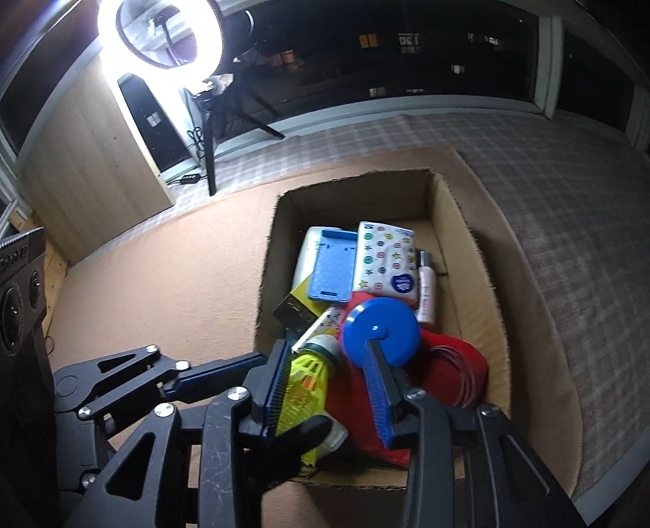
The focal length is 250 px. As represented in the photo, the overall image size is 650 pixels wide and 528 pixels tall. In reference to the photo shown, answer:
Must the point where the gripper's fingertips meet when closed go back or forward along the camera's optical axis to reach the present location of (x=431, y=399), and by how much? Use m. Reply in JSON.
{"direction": "back", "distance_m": 0.056}

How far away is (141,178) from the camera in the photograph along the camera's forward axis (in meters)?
0.377

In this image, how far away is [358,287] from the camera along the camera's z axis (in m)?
0.200

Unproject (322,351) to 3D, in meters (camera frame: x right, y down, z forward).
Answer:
(-0.002, 0.041, 0.141)

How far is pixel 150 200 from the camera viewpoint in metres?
0.420

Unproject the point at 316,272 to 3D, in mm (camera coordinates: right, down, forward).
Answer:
(-8, -7, 217)

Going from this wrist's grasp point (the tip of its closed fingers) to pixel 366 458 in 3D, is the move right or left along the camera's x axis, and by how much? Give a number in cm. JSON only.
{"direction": "right", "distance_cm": 3.0}

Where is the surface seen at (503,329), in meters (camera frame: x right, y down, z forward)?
(0.118, 0.033, 0.133)

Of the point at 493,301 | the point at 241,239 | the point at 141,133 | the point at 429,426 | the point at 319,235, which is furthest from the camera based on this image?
the point at 141,133

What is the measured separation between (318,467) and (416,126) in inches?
21.08

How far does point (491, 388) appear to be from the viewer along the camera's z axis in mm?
134

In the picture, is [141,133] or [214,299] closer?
[214,299]

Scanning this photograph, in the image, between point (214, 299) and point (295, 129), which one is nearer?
point (214, 299)

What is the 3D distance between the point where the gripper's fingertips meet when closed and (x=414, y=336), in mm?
54

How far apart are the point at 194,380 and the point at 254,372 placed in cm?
2.8

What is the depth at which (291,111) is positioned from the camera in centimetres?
46.5

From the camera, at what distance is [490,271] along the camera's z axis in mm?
229

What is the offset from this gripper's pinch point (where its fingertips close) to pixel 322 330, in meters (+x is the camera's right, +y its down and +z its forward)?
(-0.004, 0.003, 0.062)

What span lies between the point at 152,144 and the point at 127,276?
1.073 ft

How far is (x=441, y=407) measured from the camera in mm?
68

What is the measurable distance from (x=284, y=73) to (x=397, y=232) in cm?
44.7

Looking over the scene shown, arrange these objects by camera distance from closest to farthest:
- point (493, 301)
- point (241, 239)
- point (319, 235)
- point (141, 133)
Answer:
1. point (493, 301)
2. point (319, 235)
3. point (241, 239)
4. point (141, 133)

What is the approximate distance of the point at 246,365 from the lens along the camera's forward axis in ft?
0.355

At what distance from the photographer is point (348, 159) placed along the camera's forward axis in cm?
37.6

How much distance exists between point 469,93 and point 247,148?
0.579 m

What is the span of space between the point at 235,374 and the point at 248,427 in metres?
0.044

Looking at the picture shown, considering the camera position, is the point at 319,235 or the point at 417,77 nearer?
the point at 319,235
